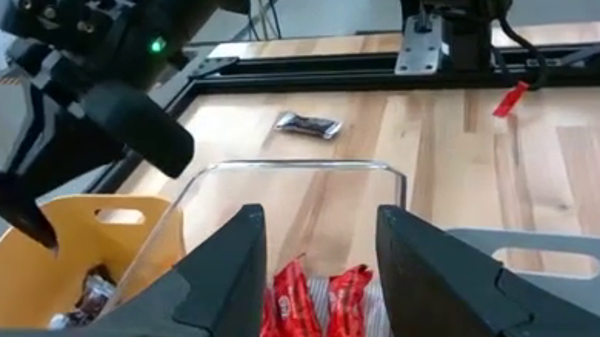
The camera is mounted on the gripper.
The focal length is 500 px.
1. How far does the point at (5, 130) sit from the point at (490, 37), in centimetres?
292.5 cm
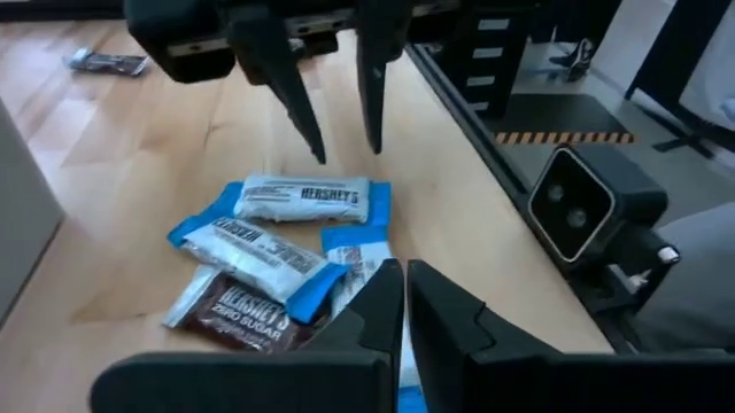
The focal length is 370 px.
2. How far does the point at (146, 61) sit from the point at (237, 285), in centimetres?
28.7 cm
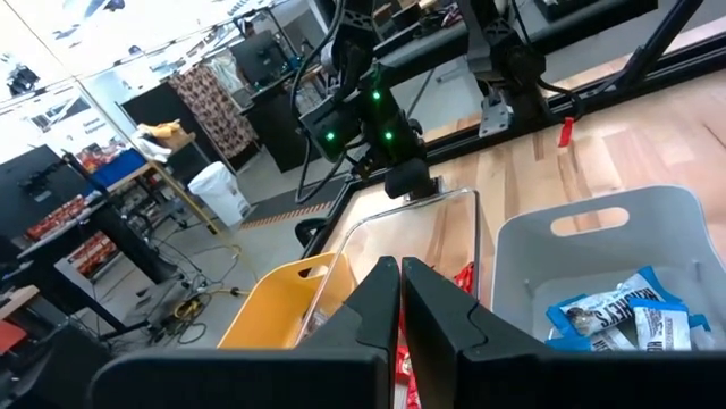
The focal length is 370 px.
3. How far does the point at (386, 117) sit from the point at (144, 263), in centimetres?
357.5 cm
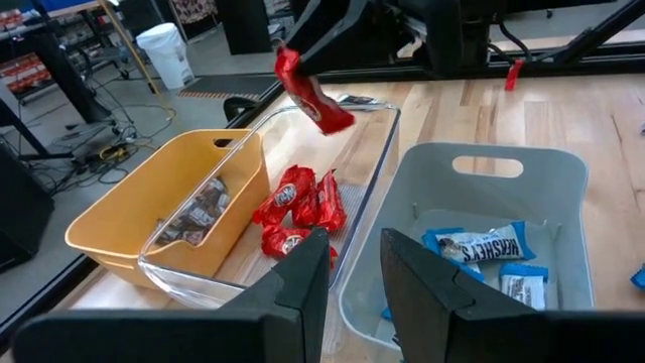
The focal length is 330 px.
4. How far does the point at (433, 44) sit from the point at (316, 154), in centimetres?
28.5 cm
